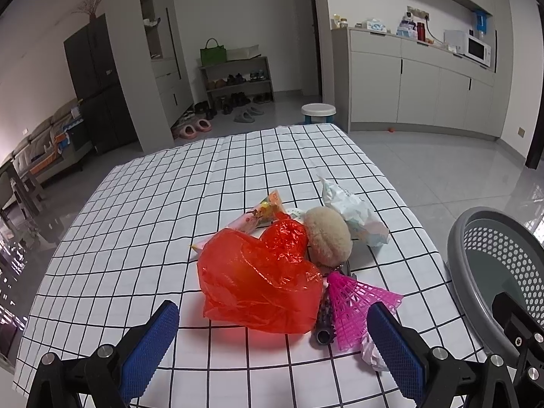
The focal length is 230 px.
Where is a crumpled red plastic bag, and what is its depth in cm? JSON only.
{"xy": [258, 279], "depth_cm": 14.8}
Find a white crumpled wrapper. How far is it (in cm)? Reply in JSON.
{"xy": [354, 211], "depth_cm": 24.5}
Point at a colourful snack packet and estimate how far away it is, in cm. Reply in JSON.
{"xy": [262, 211], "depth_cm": 28.9}
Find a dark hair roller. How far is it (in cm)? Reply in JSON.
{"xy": [325, 325], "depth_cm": 20.3}
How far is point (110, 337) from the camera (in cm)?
21.8
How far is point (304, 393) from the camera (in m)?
0.170
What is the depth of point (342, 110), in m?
1.582
